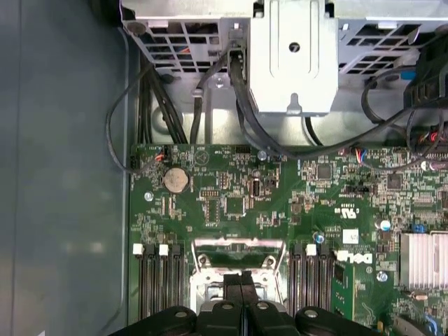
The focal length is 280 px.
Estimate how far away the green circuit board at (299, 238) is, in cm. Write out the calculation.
True size ~ 22.5 cm
Edge pixels: (129, 232), (399, 242)
Apparent size = sqrt((399 - 129)**2 + (242 - 232)**2) = 270 px
Distance = focal length * true size / apparent size = 280 * 22.5 / 270 = 23.3 cm
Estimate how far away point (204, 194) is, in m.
0.232
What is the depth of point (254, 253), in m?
0.230
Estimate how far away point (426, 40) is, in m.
0.176
